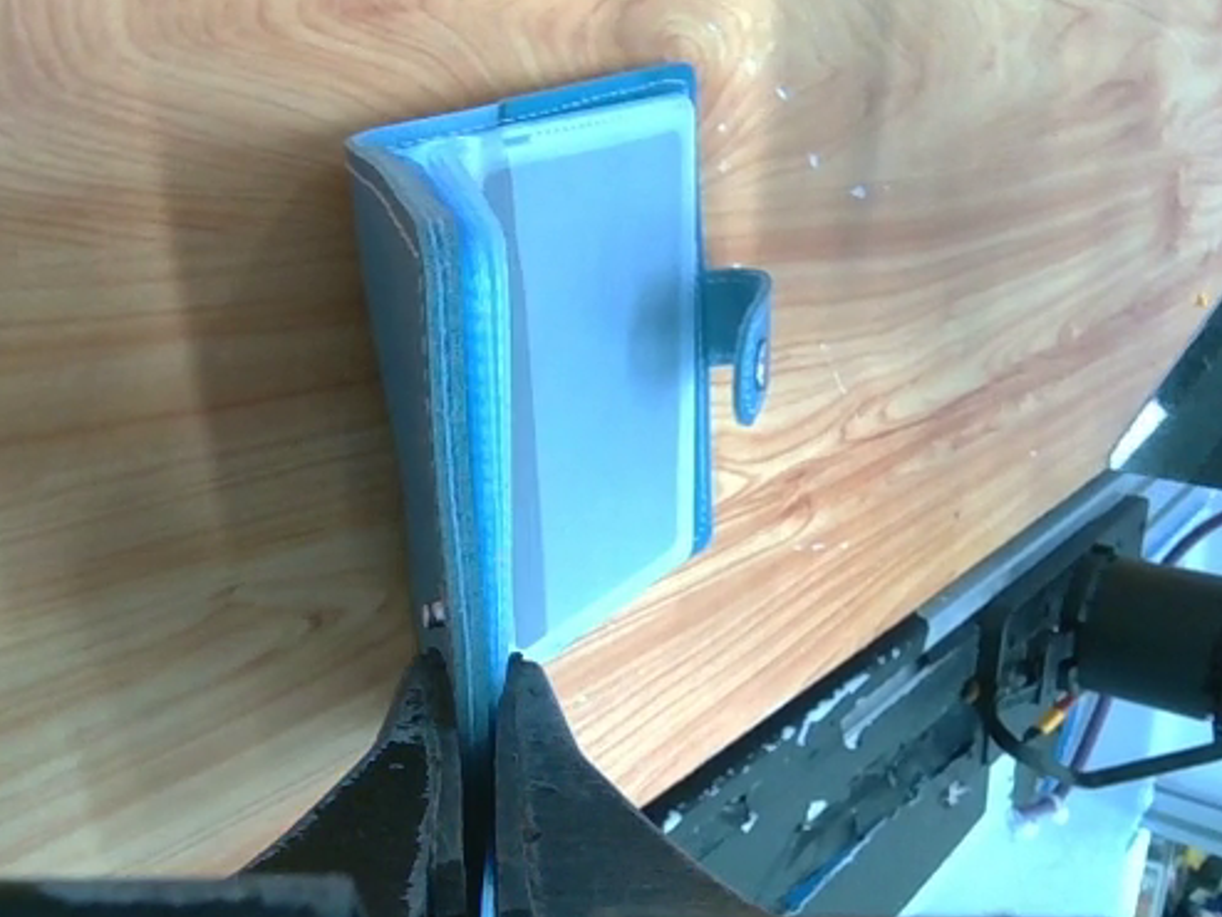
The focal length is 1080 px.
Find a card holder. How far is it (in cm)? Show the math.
Pixel: (556, 313)
Opposite edges: (537, 93), (617, 607)
Size in the image = sqrt((617 - 537)^2 + (607 - 93)^2) = 520 px
True size ≈ 9.6 cm
Distance from the camera = focal length * true size / size in the image = 1080 * 9.6 / 520 = 19.9 cm
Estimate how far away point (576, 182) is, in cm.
17.8
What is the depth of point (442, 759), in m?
0.106
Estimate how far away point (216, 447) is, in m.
0.154
